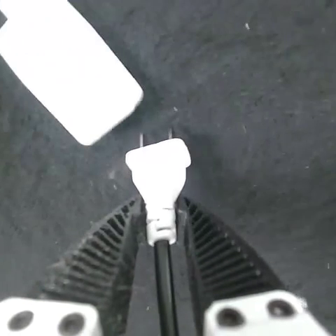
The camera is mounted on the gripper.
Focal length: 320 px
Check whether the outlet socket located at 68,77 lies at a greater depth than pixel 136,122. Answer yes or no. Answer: No.
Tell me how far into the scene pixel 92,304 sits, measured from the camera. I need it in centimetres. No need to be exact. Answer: 8 centimetres.
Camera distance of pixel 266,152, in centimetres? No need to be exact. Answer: 14 centimetres, roughly.
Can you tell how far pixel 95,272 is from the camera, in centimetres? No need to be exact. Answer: About 9 centimetres.
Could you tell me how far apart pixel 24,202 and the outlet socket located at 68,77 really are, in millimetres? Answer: Just about 83 millimetres.
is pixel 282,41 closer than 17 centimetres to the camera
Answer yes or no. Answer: Yes.
